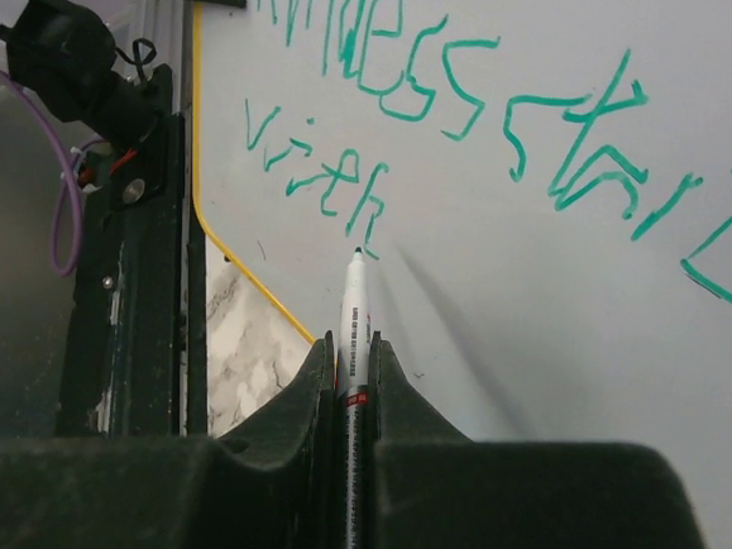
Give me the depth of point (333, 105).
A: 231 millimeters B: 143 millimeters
A

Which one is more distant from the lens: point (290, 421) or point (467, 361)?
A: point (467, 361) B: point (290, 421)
A

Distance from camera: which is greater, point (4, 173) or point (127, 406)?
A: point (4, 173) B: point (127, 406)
A

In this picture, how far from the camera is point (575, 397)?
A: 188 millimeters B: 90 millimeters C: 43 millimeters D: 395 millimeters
A

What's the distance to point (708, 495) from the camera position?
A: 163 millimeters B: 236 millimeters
A

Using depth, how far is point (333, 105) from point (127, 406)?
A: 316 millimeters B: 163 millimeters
A

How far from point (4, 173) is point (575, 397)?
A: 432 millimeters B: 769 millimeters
B

